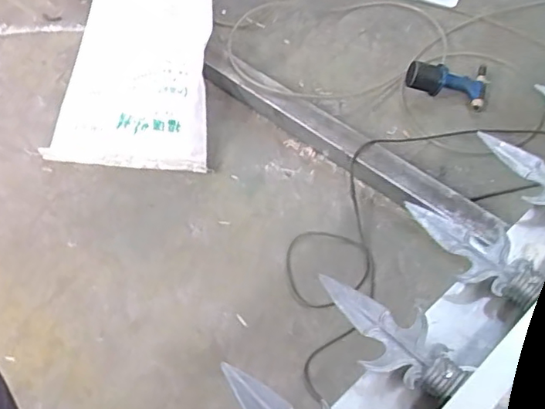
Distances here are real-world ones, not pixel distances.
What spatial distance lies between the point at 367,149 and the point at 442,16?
1.987ft

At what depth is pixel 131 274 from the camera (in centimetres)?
133.7

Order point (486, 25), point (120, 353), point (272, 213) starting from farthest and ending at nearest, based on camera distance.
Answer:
point (486, 25) > point (272, 213) > point (120, 353)

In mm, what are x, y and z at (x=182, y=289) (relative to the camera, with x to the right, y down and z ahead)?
(-199, 189, 1287)

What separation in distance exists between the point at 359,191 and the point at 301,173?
0.151 metres

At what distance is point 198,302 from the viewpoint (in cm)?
125.8

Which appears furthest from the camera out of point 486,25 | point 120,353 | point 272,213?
point 486,25

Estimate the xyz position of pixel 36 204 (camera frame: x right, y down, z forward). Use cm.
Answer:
(-58.3, -0.1, 143.7)

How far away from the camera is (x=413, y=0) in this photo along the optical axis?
5.592 ft

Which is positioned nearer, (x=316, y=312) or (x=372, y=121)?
(x=316, y=312)

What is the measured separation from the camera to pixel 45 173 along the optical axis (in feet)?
4.924

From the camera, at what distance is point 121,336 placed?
4.123ft

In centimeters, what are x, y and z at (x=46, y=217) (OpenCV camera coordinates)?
(-54.9, 3.1, 141.5)

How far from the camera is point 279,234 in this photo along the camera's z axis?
1336mm

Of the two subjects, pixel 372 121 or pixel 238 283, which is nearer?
pixel 238 283

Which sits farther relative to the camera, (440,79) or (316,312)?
(440,79)

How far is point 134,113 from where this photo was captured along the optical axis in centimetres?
145.6

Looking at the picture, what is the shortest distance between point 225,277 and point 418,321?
77.4 cm

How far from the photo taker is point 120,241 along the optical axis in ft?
4.534

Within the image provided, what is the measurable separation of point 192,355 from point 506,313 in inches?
30.83

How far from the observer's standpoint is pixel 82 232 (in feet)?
4.621

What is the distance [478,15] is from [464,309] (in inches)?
53.63

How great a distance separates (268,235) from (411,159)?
418 mm
